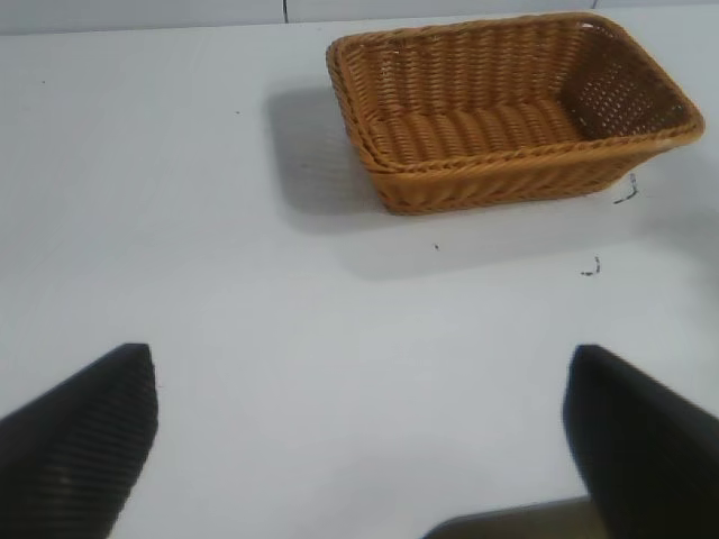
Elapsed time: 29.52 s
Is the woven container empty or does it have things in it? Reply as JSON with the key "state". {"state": "empty"}
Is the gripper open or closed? Open
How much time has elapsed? The elapsed time is 29.52 seconds.
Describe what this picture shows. A brown woven basket sits on a white surface with a few small dark marks, and two blurry dark gripper fingers show at the lower left and right edges.
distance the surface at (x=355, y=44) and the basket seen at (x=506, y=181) 6.7 in
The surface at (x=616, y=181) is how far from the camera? 18.7 in
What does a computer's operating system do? It manages the computer's hardware and lets other programs run on it.
